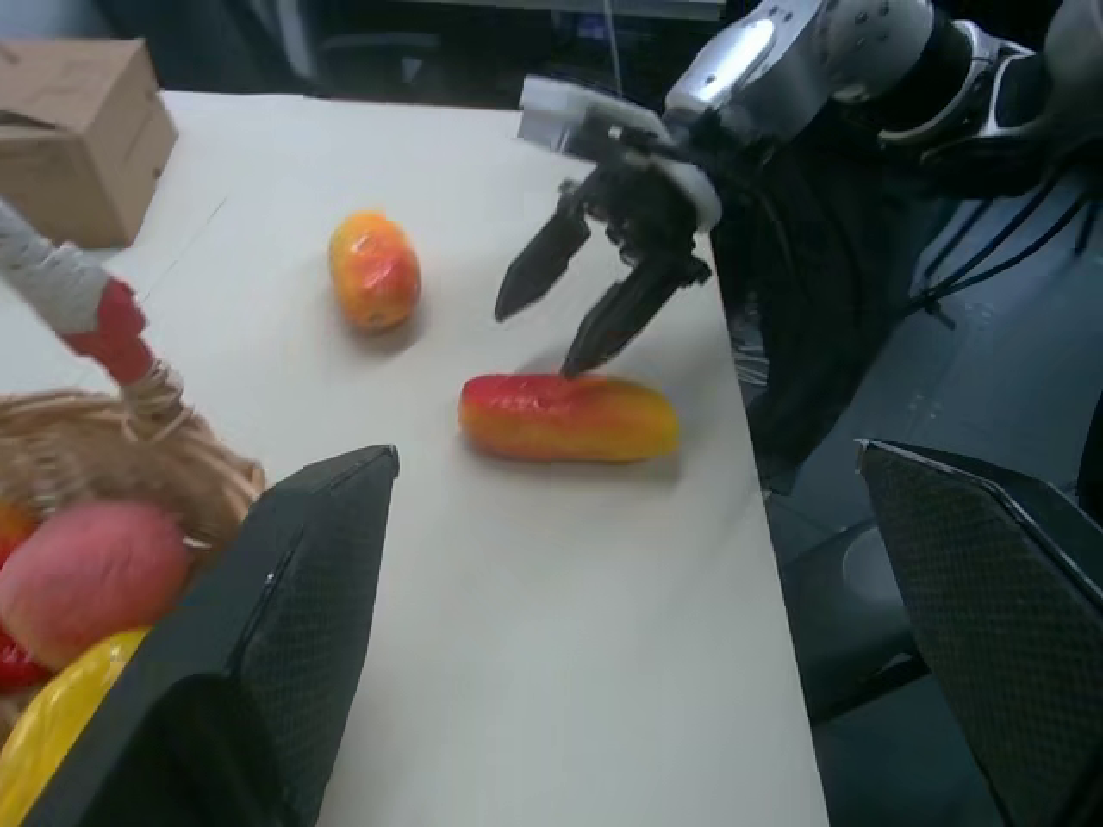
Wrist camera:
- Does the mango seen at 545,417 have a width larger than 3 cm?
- yes
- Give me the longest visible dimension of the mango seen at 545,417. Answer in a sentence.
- The overall length of the mango seen at 545,417 works out to 11.0 cm.
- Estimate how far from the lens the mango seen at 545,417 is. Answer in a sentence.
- The mango seen at 545,417 sits 34.0 cm from the camera.
